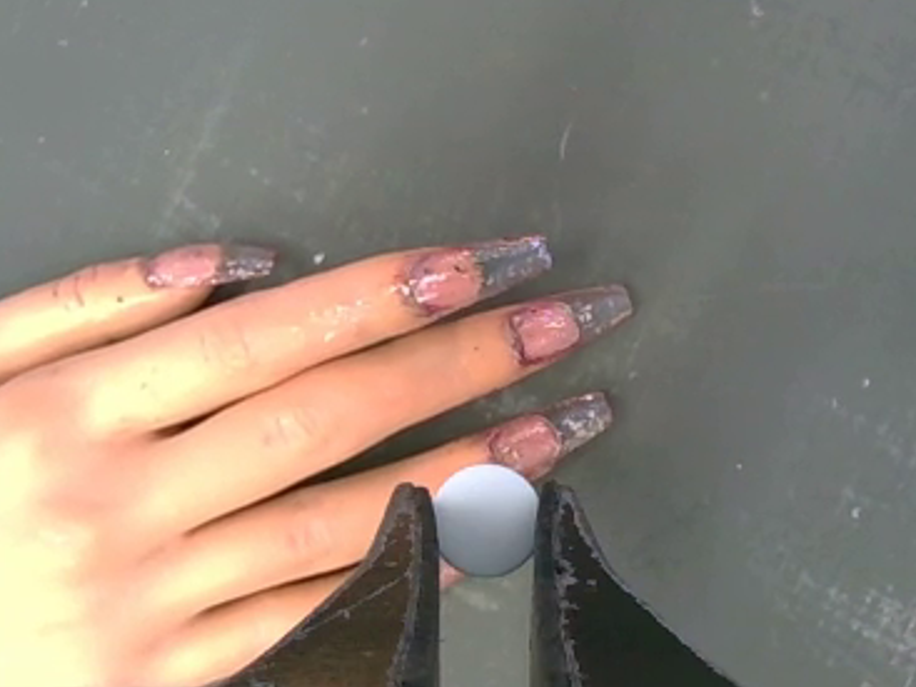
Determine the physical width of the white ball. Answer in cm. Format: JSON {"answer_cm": 1.3}
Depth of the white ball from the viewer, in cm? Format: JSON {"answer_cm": 13.0}
